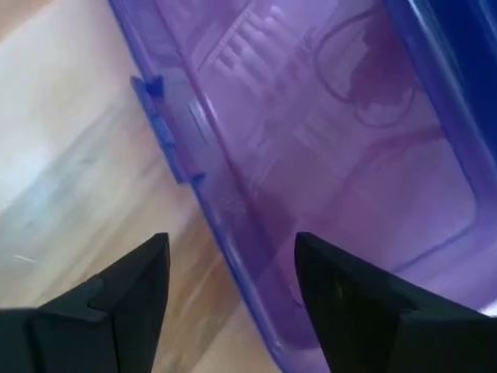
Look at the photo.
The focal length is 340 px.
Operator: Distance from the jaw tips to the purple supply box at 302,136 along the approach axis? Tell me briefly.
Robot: About 4.6 cm, forward only.
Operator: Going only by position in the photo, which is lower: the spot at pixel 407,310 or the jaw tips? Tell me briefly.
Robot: In the photo, the spot at pixel 407,310 appears lower than the jaw tips.
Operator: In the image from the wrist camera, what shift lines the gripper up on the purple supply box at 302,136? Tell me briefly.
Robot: It needs 3.1 cm to the right and 2.8 cm up.
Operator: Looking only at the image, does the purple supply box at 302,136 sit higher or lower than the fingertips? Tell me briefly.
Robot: The purple supply box at 302,136 is higher in the image.
